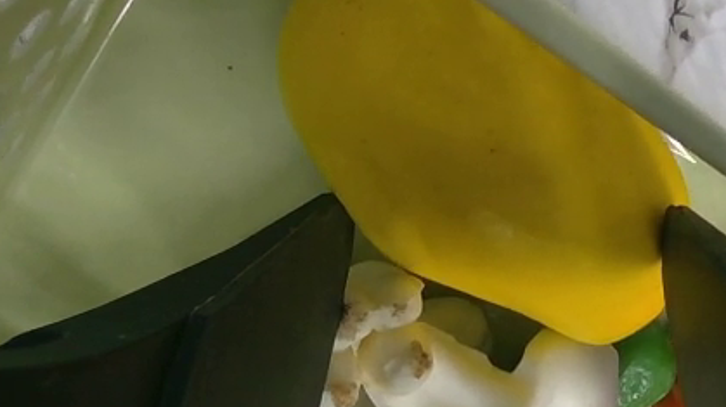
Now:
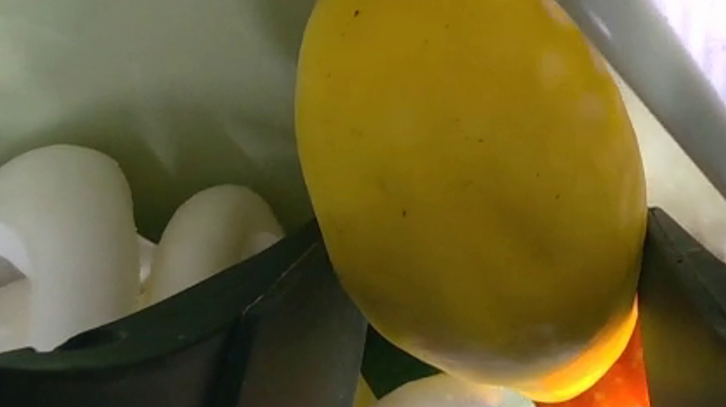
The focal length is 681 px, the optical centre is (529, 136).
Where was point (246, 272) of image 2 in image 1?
on the gripper
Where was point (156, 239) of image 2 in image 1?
hidden
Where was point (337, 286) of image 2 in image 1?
on the gripper
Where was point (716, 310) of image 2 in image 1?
on the gripper
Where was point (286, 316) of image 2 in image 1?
on the gripper
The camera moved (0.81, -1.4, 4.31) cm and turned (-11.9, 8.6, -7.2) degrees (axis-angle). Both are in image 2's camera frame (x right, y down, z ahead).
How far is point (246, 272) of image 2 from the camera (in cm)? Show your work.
Match in image 1: it moves with the camera, so can't triangulate
Estimated depth ≈ 9.8 cm
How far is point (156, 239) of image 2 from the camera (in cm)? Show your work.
Match in image 1: hidden, so can't triangulate
Estimated depth ≈ 16.5 cm
